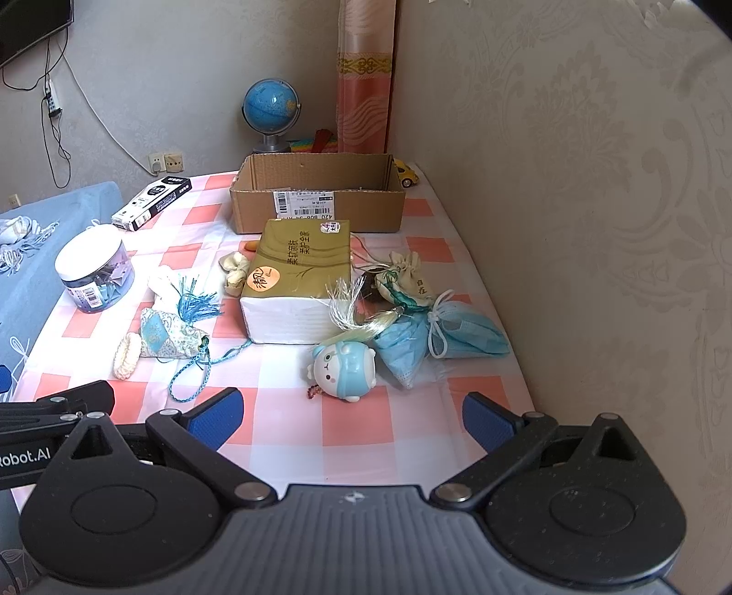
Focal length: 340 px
how wide would u say the cardboard box at (301, 259) is
Give it in cm. Format: JSON -> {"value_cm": 7.9}
